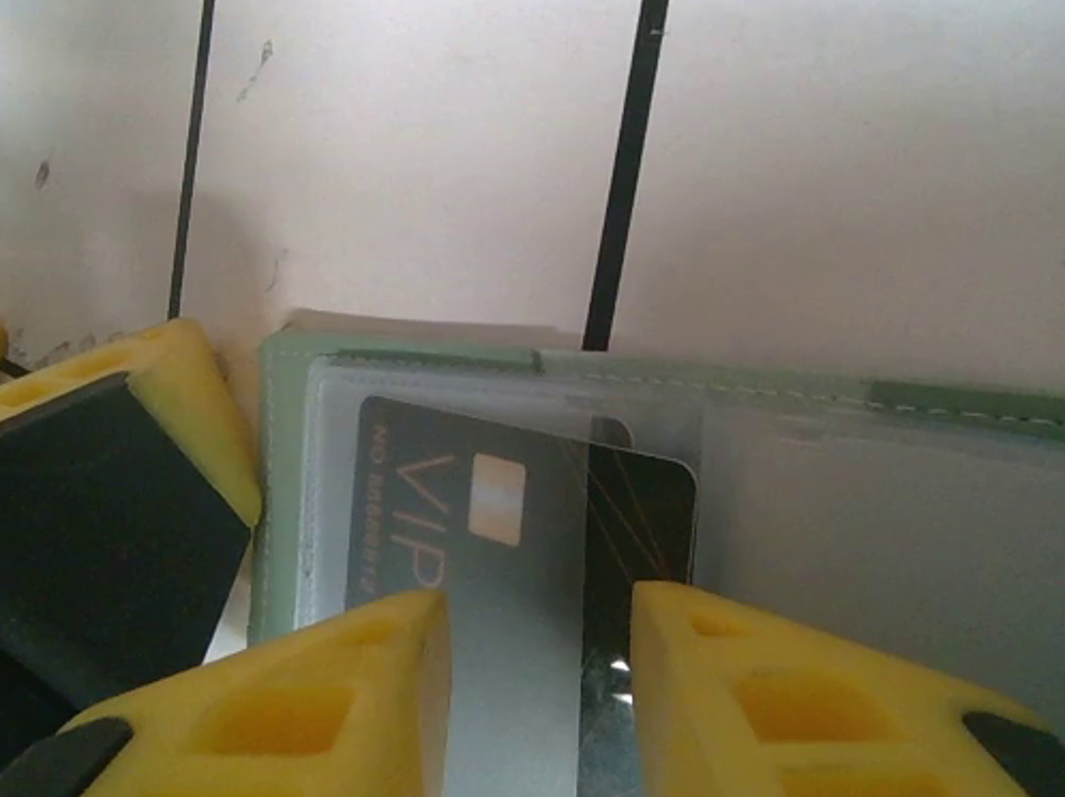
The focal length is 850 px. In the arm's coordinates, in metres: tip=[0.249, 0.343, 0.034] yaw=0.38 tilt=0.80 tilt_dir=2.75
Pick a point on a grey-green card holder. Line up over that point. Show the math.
Grey-green card holder: at (950, 506)
Where the gripper would land: (627, 593)
Error right in the picture ≈ 0.038 m
Error up in the picture ≈ 0.014 m
Picture right, in the arm's axes = (cos(yaw), sin(yaw)) = (cos(0.38), sin(0.38)) = (0.929, 0.371)
Picture up, in the arm's axes = (-sin(yaw), cos(yaw)) = (-0.371, 0.929)
Move = error right * picture right + error up * picture up = 0.038 * (0.929, 0.371) + 0.014 * (-0.371, 0.929) = (0.030, 0.027) m
Goal = tip + move = (0.249, 0.343) + (0.030, 0.027) = (0.279, 0.370) m
Length of the move = sqrt(0.030^2 + 0.027^2) = 0.040 m
Already lined up (within 0.02 m)? 0.040 >= 0.02, so no
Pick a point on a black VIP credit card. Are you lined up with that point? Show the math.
Black VIP credit card: at (481, 491)
Where the gripper would land: (627, 593)
Error right in the picture ≈ -0.023 m
Error up in the picture ≈ 0.012 m
Picture right, in the arm's axes = (cos(yaw), sin(yaw)) = (cos(0.38), sin(0.38)) = (0.929, 0.371)
Picture up, in the arm's axes = (-sin(yaw), cos(yaw)) = (-0.371, 0.929)
Move = error right * picture right + error up * picture up = -0.023 * (0.929, 0.371) + 0.012 * (-0.371, 0.929) = (-0.026, 0.003) m
Goal = tip + move = (0.249, 0.343) + (-0.026, 0.003) = (0.223, 0.346) m
Length of the move = sqrt((-0.026)^2 + 0.003^2) = 0.026 m
Lined up (within 0.02 m)? 0.026 >= 0.02, so no
